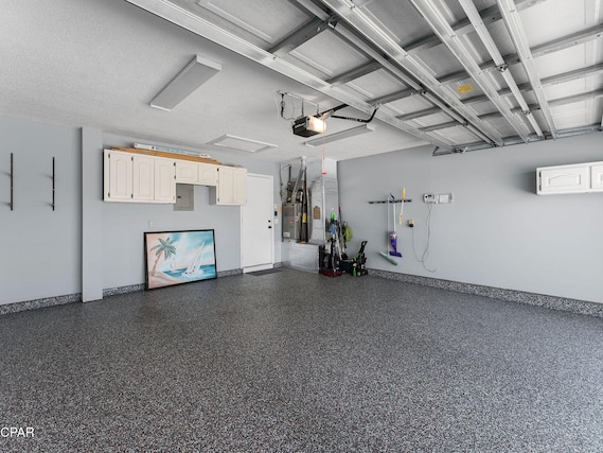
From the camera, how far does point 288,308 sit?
4357mm

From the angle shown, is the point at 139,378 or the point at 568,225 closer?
the point at 139,378

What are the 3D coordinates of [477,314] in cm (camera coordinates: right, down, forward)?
(239, 119, 409)

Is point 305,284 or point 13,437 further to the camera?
point 305,284

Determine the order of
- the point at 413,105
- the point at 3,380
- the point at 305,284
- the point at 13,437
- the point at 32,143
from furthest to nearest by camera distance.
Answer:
the point at 305,284 → the point at 32,143 → the point at 413,105 → the point at 3,380 → the point at 13,437

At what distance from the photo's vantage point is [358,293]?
5.18 metres

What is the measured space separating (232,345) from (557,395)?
2.76m

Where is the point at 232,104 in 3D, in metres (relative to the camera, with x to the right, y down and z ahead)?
(-0.84, -1.48, 3.60)

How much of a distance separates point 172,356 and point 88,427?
96cm

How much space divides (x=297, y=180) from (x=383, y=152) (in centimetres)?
219

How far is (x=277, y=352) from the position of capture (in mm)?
2924

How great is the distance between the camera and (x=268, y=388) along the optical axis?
2.30 metres

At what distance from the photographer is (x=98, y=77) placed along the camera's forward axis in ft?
9.51

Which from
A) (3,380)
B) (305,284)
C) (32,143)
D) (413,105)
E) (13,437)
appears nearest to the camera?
(13,437)

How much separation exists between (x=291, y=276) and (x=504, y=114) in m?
4.72

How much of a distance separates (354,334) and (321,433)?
162cm

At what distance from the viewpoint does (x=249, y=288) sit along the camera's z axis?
5567 mm

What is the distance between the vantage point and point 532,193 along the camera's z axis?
4.61 meters

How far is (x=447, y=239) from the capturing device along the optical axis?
18.1 feet

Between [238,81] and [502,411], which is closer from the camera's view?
[502,411]

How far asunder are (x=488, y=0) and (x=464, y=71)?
32.7 inches

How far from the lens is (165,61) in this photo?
8.62ft

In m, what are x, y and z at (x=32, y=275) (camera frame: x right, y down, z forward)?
(-3.94, 0.71, 4.30)
